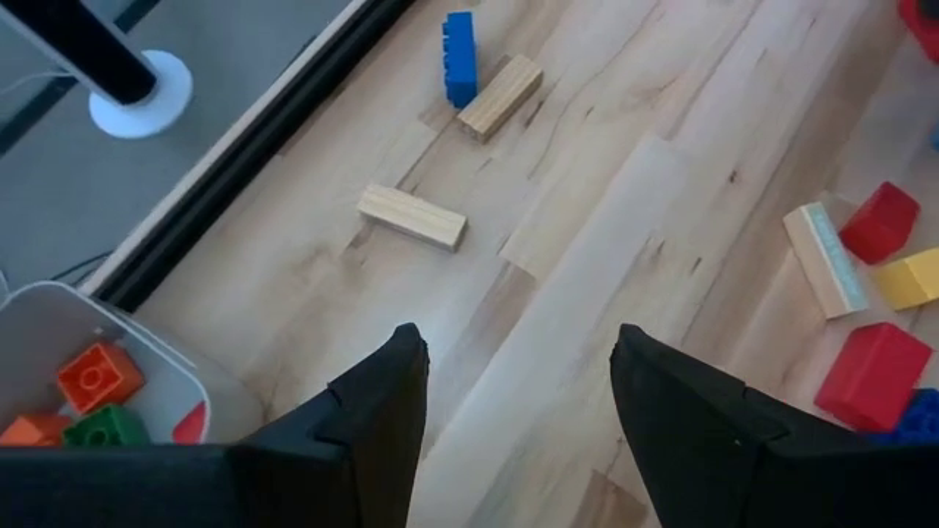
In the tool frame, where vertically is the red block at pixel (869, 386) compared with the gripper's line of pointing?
0.104 meters down.
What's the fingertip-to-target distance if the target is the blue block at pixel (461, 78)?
Approximately 0.285 meters.
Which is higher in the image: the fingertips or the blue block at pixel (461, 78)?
The blue block at pixel (461, 78).
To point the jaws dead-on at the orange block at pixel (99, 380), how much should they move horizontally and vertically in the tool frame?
0.251 meters to the left, 0.115 meters down.
